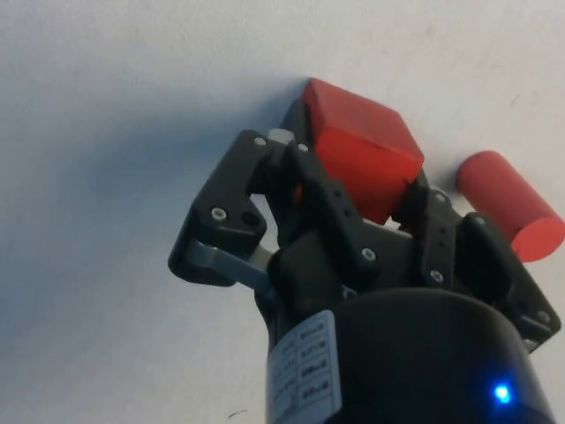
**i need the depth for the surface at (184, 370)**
Around 0.369 m

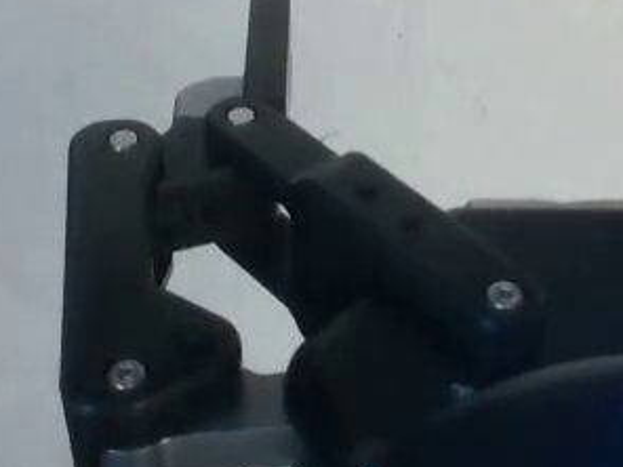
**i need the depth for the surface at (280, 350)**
Around 0.743 m

